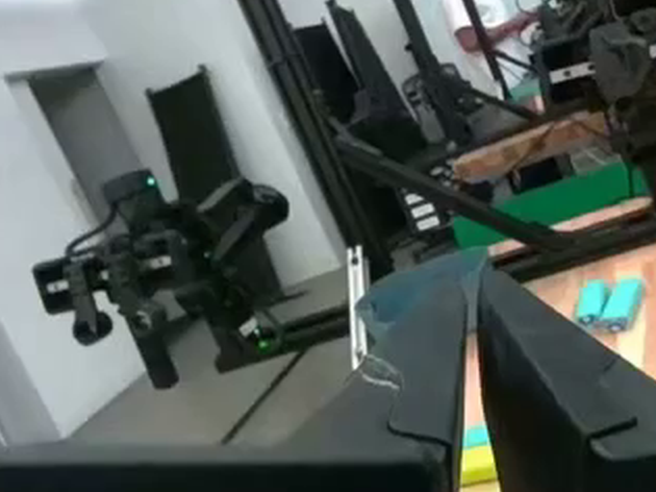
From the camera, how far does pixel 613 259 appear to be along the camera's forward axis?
71.5cm

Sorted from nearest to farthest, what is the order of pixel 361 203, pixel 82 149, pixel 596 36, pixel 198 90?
pixel 596 36 < pixel 361 203 < pixel 198 90 < pixel 82 149

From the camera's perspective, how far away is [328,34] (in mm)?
3648

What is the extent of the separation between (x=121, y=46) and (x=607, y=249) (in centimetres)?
429.9

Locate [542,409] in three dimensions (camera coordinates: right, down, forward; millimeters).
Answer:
(23, 17, 72)

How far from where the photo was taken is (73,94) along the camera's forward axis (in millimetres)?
4550

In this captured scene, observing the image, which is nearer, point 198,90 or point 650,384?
point 650,384

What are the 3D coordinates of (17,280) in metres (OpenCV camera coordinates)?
(-1.686, 0.178, 3.992)

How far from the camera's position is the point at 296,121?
0.787 m

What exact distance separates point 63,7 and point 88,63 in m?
0.385

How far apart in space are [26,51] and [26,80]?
0.186 m

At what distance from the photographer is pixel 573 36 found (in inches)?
21.39

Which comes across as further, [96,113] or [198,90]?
[96,113]

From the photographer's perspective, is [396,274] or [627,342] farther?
[396,274]

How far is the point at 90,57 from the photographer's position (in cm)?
460.4

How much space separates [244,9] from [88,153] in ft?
13.159

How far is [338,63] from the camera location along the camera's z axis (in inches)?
140.56

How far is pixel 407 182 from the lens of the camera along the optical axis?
0.787m

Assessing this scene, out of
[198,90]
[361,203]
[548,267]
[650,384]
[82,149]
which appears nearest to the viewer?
[650,384]

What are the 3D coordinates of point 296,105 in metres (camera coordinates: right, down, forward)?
(-0.034, -0.162, 0.779)

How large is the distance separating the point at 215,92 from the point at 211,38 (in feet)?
1.088

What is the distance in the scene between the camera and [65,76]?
453.7 cm

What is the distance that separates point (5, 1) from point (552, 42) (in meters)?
4.469
